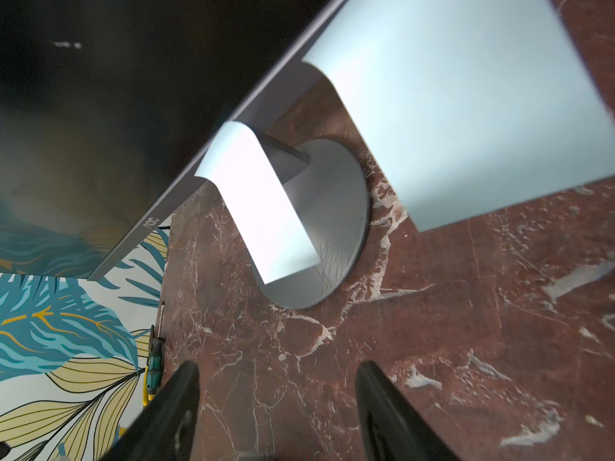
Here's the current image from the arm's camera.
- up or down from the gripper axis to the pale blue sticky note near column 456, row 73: up
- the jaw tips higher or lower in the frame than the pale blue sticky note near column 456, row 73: lower
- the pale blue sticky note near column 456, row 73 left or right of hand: right
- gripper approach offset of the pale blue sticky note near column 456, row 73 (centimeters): 2.0
